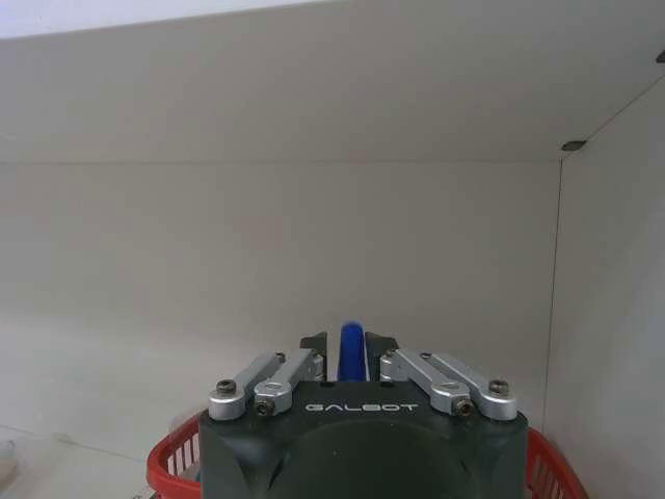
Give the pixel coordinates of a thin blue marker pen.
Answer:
[350,348]

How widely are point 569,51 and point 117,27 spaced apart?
7.03 inches

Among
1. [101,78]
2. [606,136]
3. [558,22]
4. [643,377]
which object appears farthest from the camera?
[606,136]

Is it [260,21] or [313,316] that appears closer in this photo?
[260,21]

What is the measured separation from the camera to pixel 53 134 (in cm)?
34.0

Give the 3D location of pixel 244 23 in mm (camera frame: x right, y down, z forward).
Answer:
(-31, -86, 152)

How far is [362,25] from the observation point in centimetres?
14.9

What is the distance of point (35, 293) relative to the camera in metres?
0.488

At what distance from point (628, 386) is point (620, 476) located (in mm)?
43

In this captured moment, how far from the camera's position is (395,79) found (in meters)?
0.193

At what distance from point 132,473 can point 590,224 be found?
1.549ft

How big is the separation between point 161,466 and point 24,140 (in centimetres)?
31.8

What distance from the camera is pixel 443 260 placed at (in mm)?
356

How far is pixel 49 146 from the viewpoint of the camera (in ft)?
1.258

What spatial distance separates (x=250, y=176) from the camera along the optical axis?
408 mm

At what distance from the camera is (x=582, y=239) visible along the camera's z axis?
26.7 cm

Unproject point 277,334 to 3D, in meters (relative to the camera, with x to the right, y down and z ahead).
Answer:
(-0.048, 0.080, 0.399)

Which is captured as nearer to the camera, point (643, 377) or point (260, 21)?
point (260, 21)
